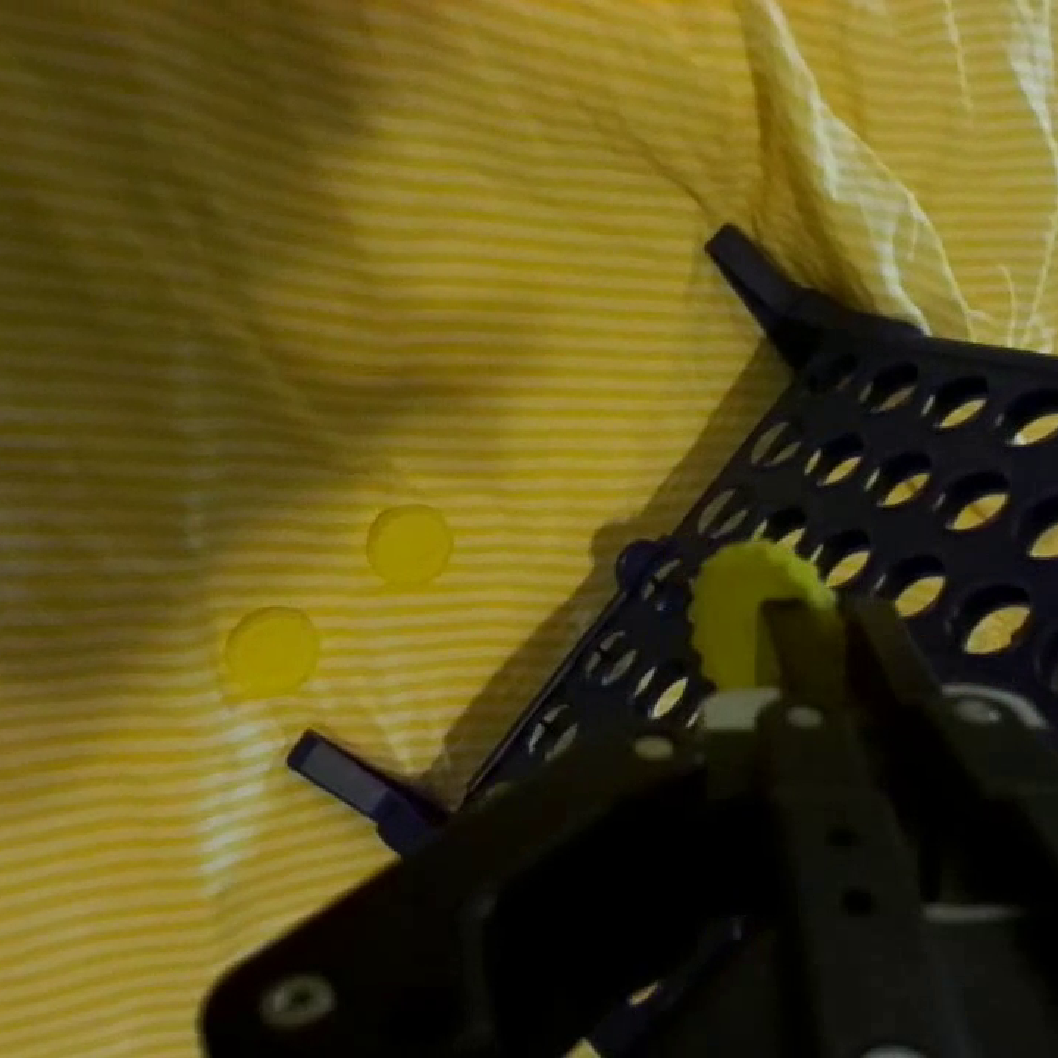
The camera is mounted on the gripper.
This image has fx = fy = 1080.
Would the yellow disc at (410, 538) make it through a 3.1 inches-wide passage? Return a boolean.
True
